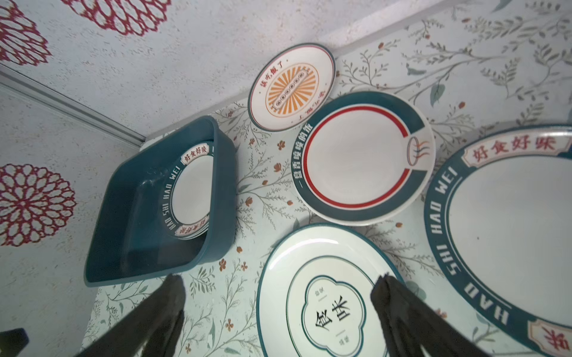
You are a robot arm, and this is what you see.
| TCP lateral offset to the thin-ringed plate at (325,297) (centimeters) | 5.2 right |
| TCP lateral offset to the red-ringed plate at (362,158) (centimeters) | 11.0 right |
| wrist image vertical delta from the gripper axis to the thin-ringed plate at (325,297) (centimeters) | 14.8 down |
